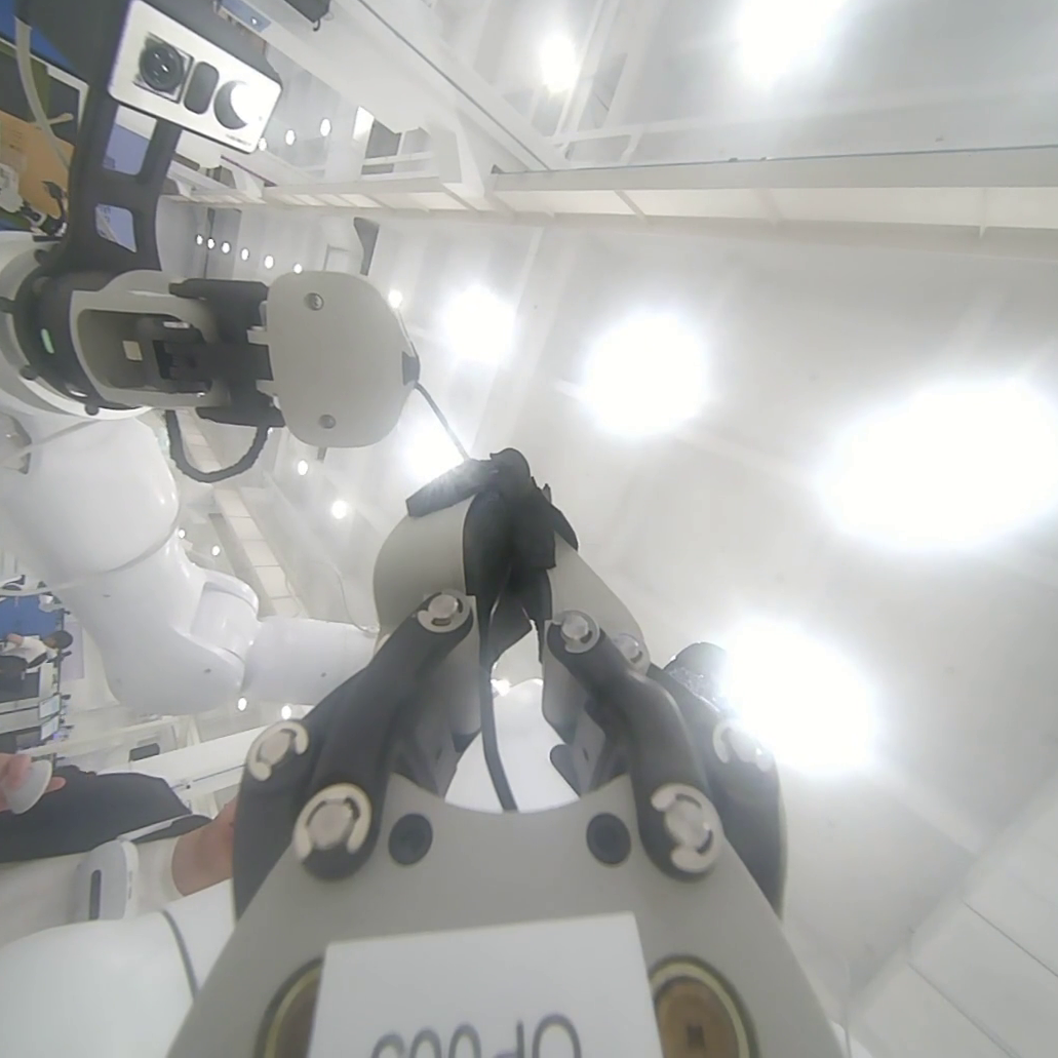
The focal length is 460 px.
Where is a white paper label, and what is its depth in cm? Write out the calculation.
Pixel: (566, 988)
Edge pixels: (321, 986), (648, 986)
Size in the image = 648 - 321 = 327 px
True size ≈ 3.5 cm
Depth = focal length × true size / size in the image = 460 × 3.5 / 327 = 4.9 cm
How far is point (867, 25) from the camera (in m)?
3.133
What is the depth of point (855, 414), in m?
3.785
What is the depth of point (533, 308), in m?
5.282
